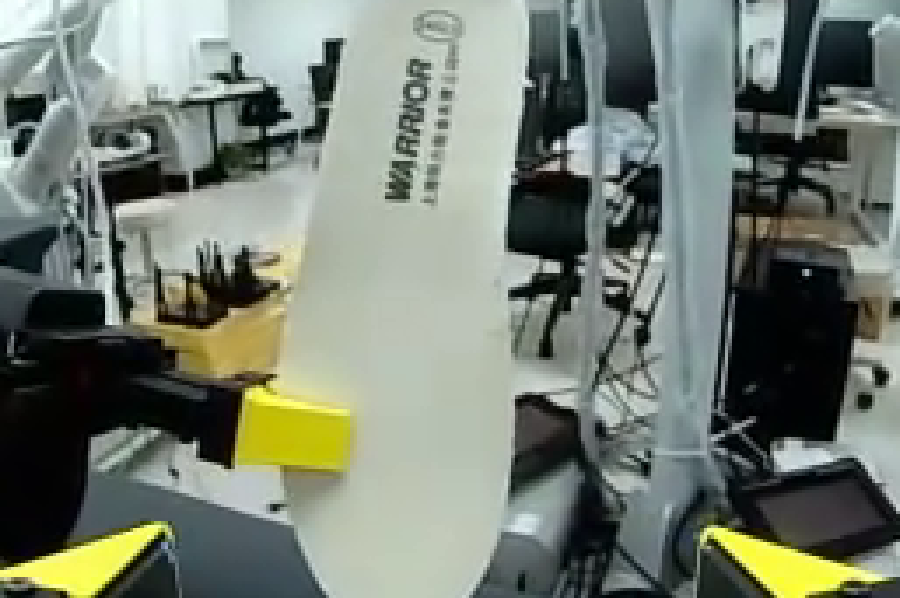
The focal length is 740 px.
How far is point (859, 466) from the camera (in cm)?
108.5
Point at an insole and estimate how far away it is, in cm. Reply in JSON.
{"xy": [407, 337], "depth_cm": 25.4}
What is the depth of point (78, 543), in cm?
38.9
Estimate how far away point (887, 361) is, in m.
2.361
